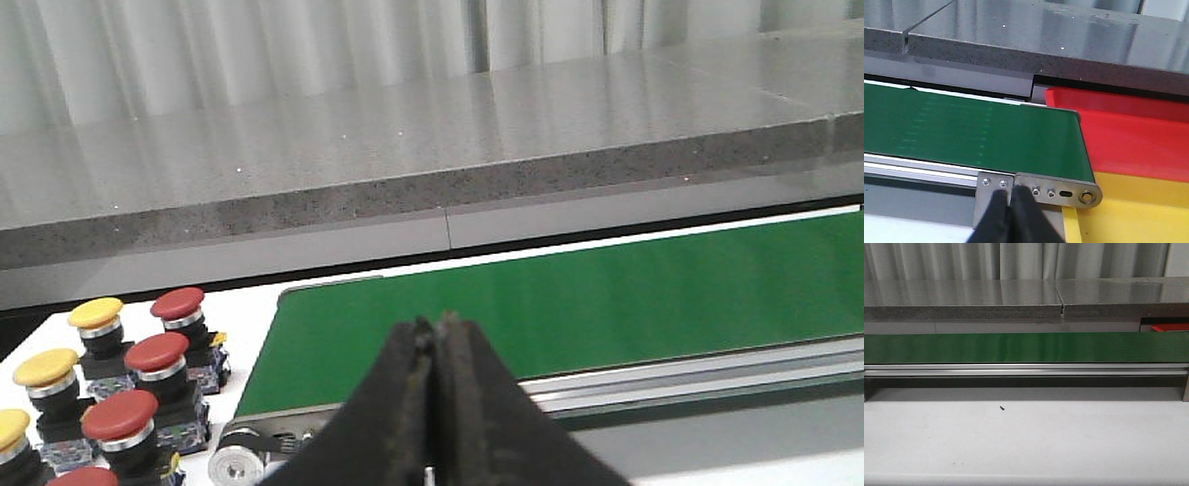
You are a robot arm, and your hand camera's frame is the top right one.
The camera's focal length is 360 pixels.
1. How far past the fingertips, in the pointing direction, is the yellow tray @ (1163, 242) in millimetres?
That'd be 199 mm.
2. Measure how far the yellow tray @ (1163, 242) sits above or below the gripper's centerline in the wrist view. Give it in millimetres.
Go 173 mm down.
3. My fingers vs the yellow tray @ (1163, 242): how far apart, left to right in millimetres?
My estimate is 151 mm to the right.
